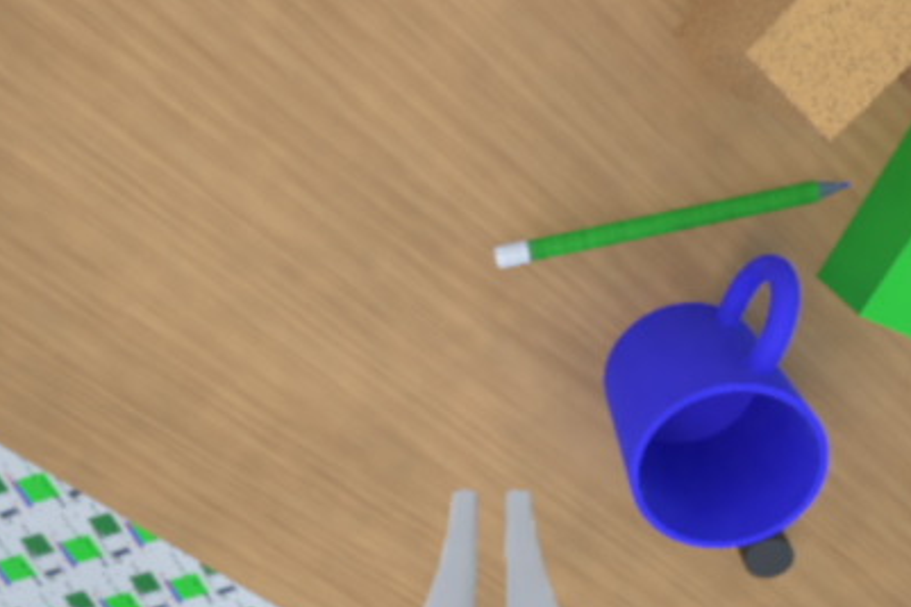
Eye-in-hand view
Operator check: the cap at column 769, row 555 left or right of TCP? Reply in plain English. Going by the photo, right.
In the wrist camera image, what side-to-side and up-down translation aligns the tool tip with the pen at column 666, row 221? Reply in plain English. That's 0.071 meters to the right and 0.011 meters up.
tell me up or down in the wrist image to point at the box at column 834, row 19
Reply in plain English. Go up.
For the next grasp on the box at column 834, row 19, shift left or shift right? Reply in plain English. Right, that's it.
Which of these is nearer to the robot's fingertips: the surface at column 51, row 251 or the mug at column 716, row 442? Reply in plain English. The mug at column 716, row 442, it's closer.
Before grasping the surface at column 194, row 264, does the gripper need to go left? Yes.
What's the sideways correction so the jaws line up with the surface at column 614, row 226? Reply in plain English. That's 0.050 meters to the right.
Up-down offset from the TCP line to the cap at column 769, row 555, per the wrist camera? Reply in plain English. Just 0.149 meters down.
